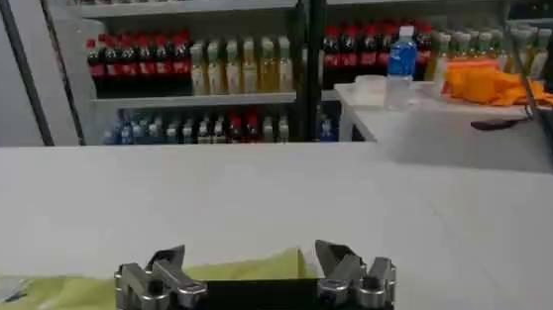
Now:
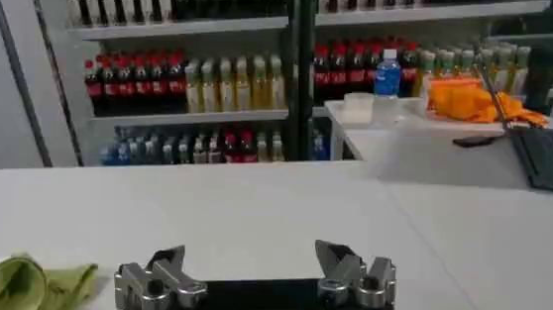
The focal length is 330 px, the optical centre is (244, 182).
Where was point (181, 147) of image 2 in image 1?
[186, 130]
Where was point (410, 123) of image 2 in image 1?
[425, 106]
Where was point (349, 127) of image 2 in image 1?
[361, 109]
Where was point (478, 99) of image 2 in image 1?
[497, 81]
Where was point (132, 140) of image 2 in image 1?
[135, 123]
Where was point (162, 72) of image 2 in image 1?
[166, 53]
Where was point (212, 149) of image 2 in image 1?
[217, 132]
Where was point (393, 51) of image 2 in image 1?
[410, 30]
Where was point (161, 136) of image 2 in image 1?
[164, 119]
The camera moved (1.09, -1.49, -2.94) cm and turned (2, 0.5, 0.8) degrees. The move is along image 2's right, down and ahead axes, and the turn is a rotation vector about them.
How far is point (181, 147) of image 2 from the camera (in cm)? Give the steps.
Match in image 1: (186, 130)
Lens distortion: small
With the camera's turn undone = (186, 130) rotated by (-2, -0.5, -0.8) degrees = (183, 143)
Parallax in y = 143 − 147 = -4 px, too small to triangulate
Estimated depth ≈ 150.5 cm
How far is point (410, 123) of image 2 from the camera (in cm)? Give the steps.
Match in image 1: (425, 106)
Lens distortion: small
With the camera's turn undone = (425, 106) rotated by (-2, -0.5, -0.8) degrees = (419, 116)
Parallax in x = 419 − 410 = 9 px, too small to triangulate
Estimated depth ≈ 95.3 cm
